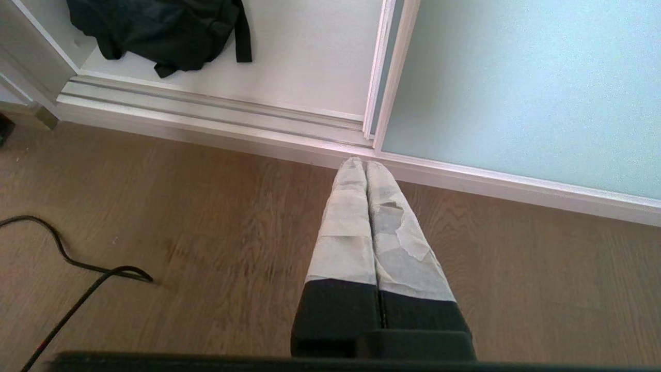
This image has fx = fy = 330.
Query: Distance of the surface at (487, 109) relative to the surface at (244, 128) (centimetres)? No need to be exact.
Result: 49
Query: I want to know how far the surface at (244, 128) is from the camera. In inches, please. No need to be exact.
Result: 29
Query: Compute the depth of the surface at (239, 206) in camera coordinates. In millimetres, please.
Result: 727
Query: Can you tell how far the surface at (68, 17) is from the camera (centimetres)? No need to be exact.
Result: 74
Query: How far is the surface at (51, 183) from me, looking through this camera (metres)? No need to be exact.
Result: 0.73
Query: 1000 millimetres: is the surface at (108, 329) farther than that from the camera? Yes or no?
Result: no
